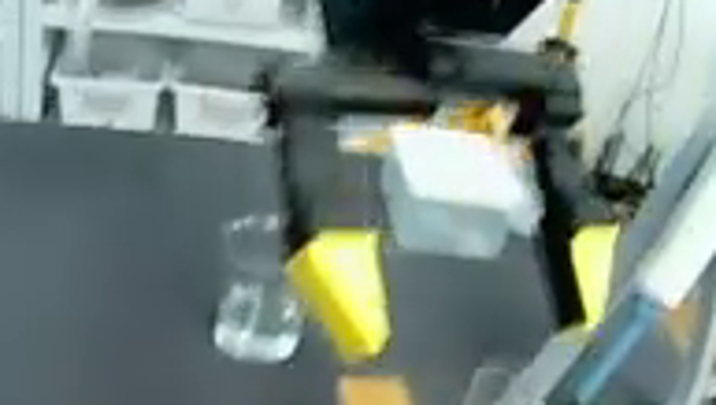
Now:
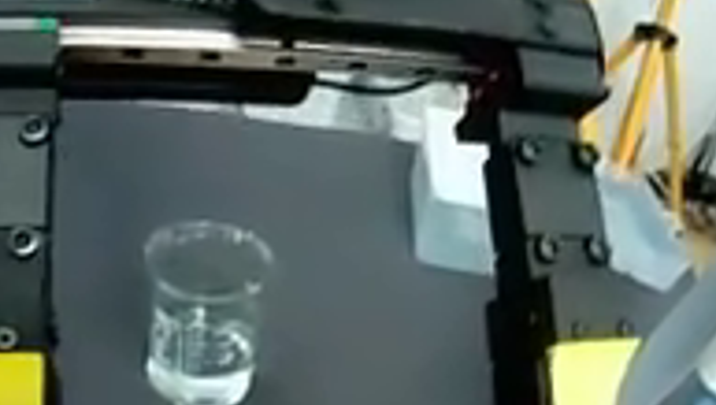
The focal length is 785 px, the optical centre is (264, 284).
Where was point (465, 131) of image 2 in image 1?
[507, 139]
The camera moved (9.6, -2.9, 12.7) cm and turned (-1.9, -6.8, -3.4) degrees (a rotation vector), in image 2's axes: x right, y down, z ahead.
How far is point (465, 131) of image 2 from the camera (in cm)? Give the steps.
Same point in image 1: (507, 139)
Lens distortion: too large to triangulate
Estimated depth ≈ 16.7 cm
